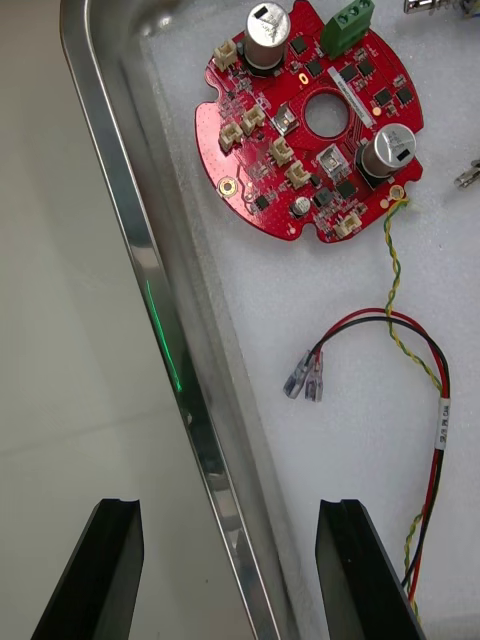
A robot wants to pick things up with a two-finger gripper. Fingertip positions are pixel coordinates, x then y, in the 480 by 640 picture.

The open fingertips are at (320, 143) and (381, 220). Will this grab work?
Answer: No

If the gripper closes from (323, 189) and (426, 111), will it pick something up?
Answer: Yes

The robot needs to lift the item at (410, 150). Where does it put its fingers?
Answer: [[350, 118], [410, 196]]

